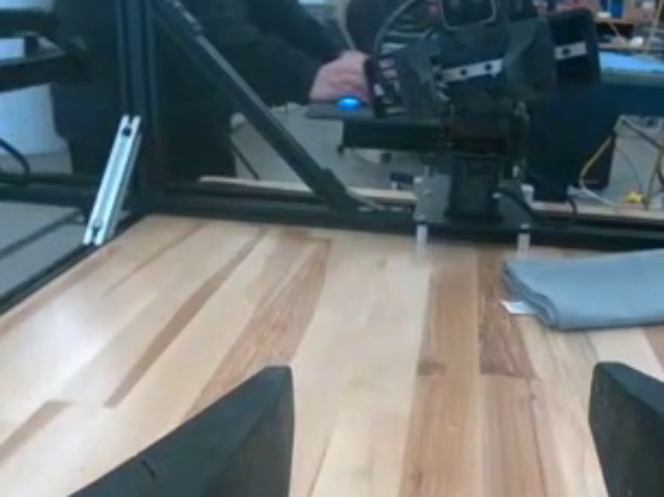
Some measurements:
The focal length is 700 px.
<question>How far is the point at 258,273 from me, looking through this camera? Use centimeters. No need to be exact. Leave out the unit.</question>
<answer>65</answer>
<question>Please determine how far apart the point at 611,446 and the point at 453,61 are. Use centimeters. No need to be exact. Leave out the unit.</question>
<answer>52</answer>
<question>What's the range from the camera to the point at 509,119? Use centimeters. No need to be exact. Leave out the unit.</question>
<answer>70</answer>
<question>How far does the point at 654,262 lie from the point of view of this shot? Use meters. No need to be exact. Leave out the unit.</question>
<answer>0.65</answer>
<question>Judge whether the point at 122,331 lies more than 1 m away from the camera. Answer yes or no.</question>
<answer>No</answer>
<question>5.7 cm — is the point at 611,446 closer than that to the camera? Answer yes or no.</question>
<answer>No</answer>
